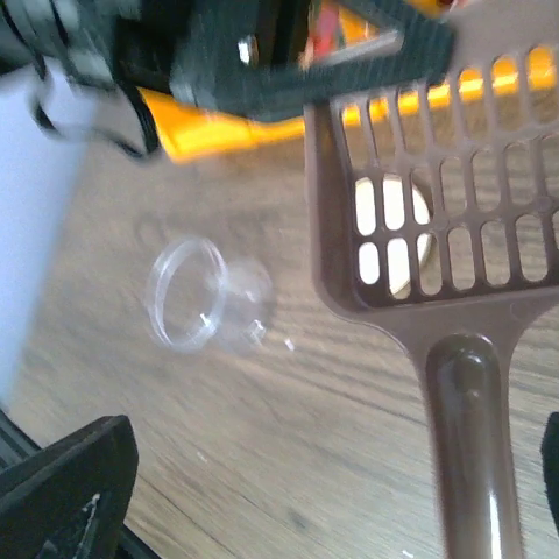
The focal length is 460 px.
- Gripper-to-brown scoop at pixel x=458, y=334 alignment offset, please. I need it in cm.
= 3.1 to the right; 0.8 up
- How far is the orange bin at pixel x=191, y=133 laterally from where the fingertips are, in cm?
= 13.3 to the left
- The orange bin at pixel x=191, y=133 — how far ahead of the fingertips along the approach axis, in cm? Number only.
= 35.6
- Does pointing the jaws straight at the orange bin at pixel x=191, y=133 require an upward or a downward shift in the gripper camera image?
= up
